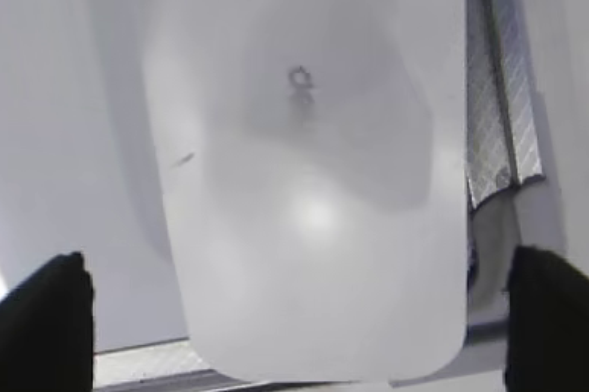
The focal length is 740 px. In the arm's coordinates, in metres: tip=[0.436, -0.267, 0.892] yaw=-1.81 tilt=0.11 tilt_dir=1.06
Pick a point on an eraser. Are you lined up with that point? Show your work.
Eraser: pixel (300, 79)
Where the gripper would land: (308, 212)
Offset right in the image ≈ -0.003 m
Offset up in the image ≈ 0.027 m
Image right, in the arm's axes = (cos(yaw), sin(yaw)) = (cos(-1.81), sin(-1.81)) = (-0.237, -0.972)
Image up, in the arm's axes = (-sin(yaw), cos(yaw)) = (0.972, -0.237)
Move = offset right × image right + offset up × image up = -0.003 × (-0.237, -0.972) + 0.027 × (0.972, -0.237) = (0.027, -0.003) m
Target = tip + move = (0.436, -0.267) + (0.027, -0.003) = (0.463, -0.270) m
Length of the move = √(0.027² + (-0.003)²) = 0.027 m
Lined up (within 0.02 m)? 0.027 ≥ 0.02, so no
